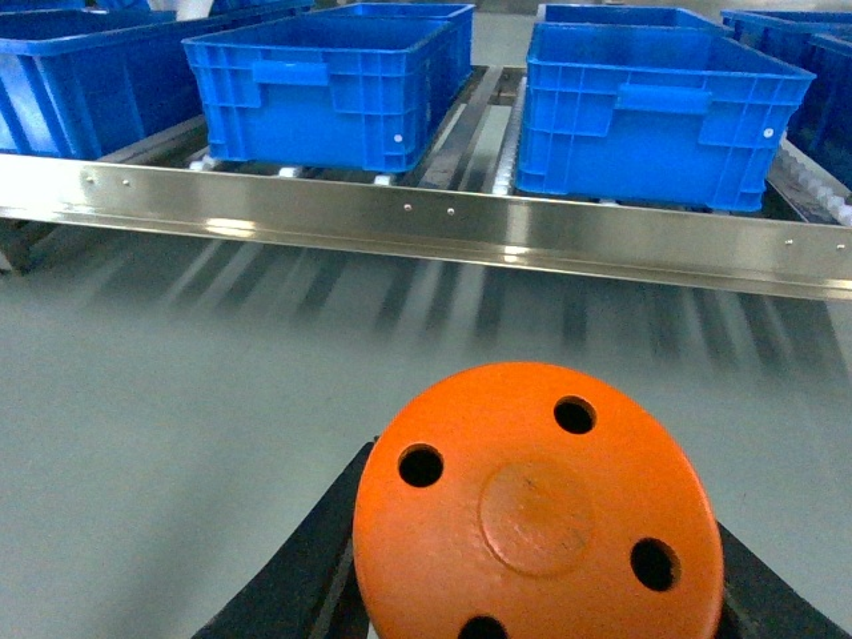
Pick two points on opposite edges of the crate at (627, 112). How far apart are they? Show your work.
Real size ≈ 29.9 cm
Edge pixels: (526, 103), (784, 126)
Size in the image = √((784 − 526)² + (126 − 103)²) = 259 px
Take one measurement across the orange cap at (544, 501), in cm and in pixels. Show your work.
Real size ≈ 4.6 cm
Edge pixels: (357, 501), (707, 501)
Size in the image = 707 − 357 = 350 px
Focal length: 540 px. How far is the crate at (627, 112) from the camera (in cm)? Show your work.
Depth = focal length × real size / size in the image = 540 × 29.9 / 259 = 62.3 cm
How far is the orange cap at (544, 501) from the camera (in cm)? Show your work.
Depth = focal length × real size / size in the image = 540 × 4.6 / 350 = 7.1 cm
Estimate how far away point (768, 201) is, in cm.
72.7
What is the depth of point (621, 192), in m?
0.69
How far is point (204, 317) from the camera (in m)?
1.06
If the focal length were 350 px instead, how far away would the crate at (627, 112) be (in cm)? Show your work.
Depth = focal length × real size / size in the image = 350 × 29.9 / 259 = 40.4 cm
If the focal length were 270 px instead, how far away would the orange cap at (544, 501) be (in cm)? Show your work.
Depth = focal length × real size / size in the image = 270 × 4.6 / 350 = 3.5 cm
